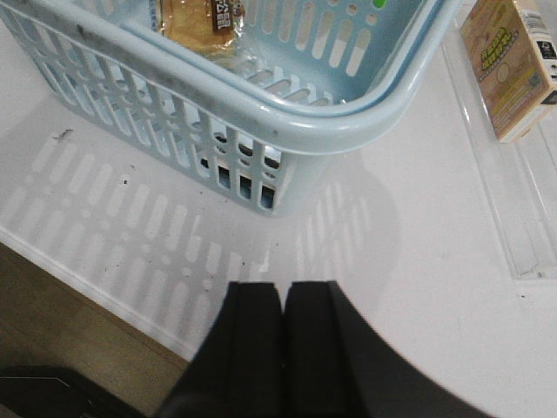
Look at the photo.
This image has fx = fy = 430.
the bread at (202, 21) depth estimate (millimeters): 393
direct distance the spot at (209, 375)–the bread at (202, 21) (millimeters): 375
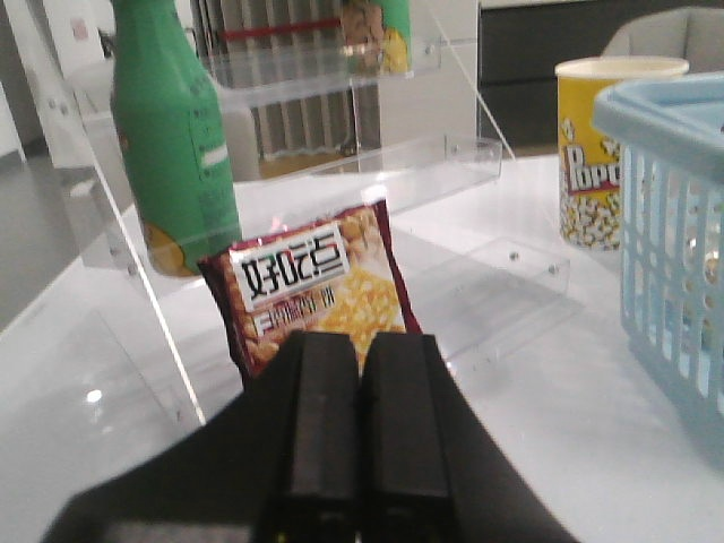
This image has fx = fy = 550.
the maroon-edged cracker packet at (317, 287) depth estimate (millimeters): 368
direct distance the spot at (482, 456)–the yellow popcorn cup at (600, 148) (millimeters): 528
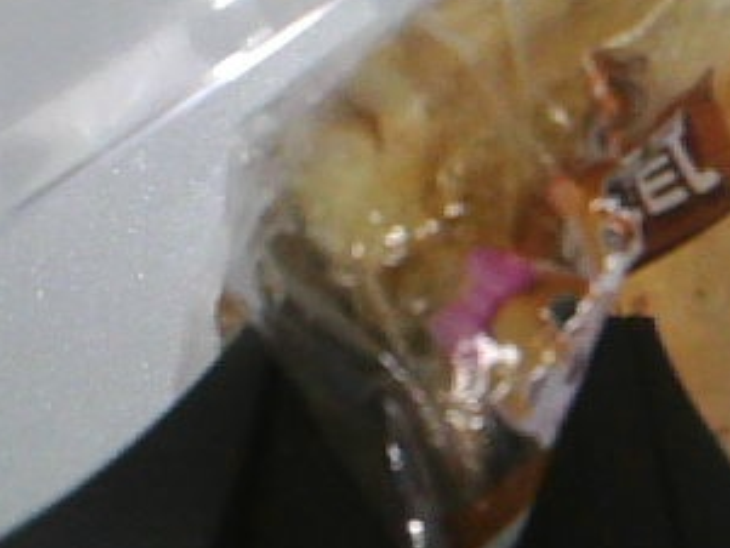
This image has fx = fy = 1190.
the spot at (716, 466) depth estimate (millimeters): 92
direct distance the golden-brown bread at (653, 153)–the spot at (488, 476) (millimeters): 43
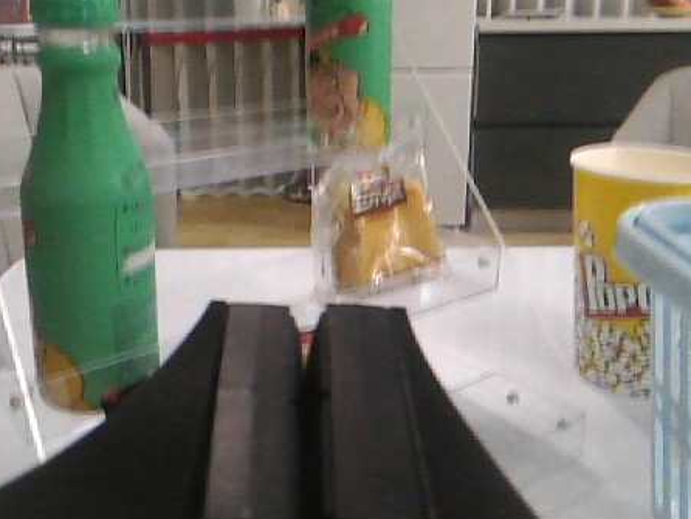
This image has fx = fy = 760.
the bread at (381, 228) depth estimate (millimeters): 524
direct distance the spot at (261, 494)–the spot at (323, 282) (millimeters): 449
